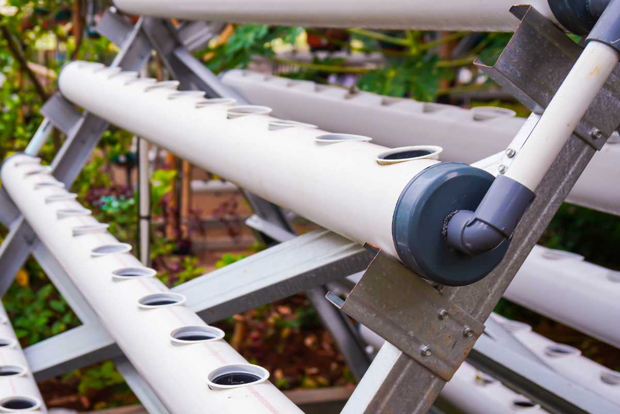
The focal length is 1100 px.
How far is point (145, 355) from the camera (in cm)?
131.4
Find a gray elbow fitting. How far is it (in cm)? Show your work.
Position in the image: (490, 218)
Edge pixels: (455, 248), (526, 187)
Size in pixels = √((526 - 455)² + (248 - 187)²) = 94 px
Actual size ≈ 8.2 cm
Depth = focal length · actual size / size in pixels = 1100 · 8.2 / 94 = 96.0 cm
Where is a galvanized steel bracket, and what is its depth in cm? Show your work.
Position in the image: (412, 315)
Edge pixels: (359, 280), (467, 354)
Size in pixels = √((467 - 359)² + (354 - 280)²) = 131 px
Actual size ≈ 12.5 cm
Depth = focal length · actual size / size in pixels = 1100 · 12.5 / 131 = 105.0 cm
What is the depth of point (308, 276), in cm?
131.8
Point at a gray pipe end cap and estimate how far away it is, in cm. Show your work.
Position in the image: (430, 223)
Edge pixels: (439, 164), (444, 284)
Size in pixels = √((444 - 439)² + (284 - 164)²) = 120 px
Actual size ≈ 10.9 cm
Depth = focal length · actual size / size in pixels = 1100 · 10.9 / 120 = 99.9 cm
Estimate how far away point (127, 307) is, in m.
1.43
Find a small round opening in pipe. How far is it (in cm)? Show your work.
Position in the image: (409, 154)
Edge pixels: (375, 159), (443, 149)
Size in pixels = √((443 - 375)² + (159 - 149)²) = 69 px
Actual size ≈ 6.9 cm
Depth = focal length · actual size / size in pixels = 1100 · 6.9 / 69 = 110.0 cm
